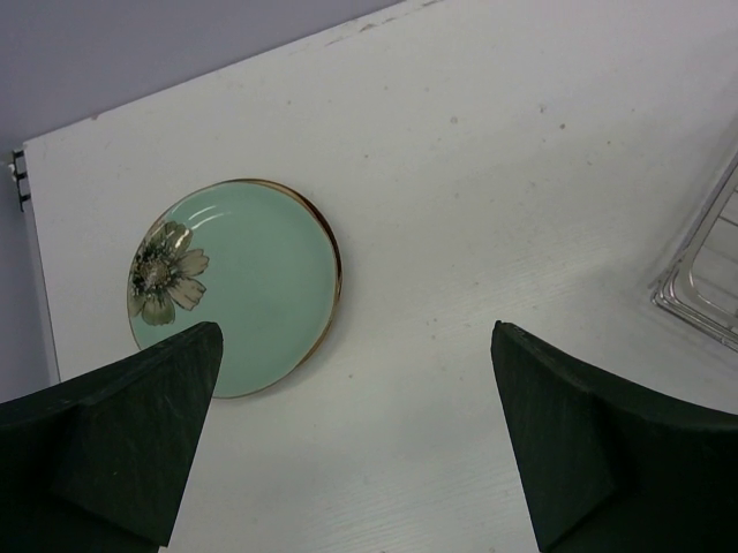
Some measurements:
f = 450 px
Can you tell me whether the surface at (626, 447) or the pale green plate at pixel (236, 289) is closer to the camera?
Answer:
The surface at (626, 447).
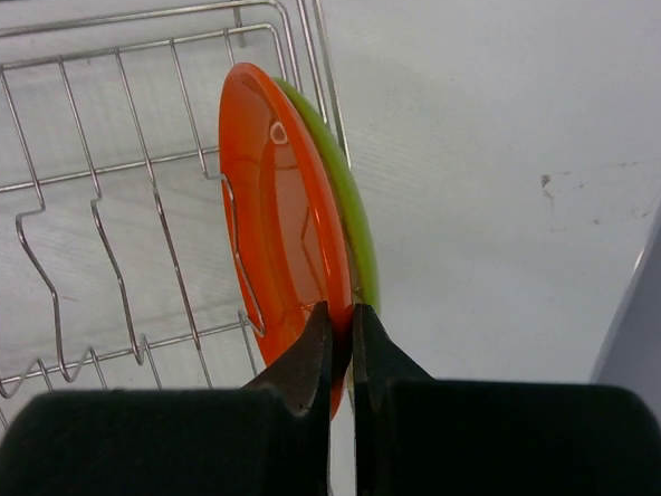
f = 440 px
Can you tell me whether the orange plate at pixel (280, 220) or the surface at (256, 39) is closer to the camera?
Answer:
The orange plate at pixel (280, 220).
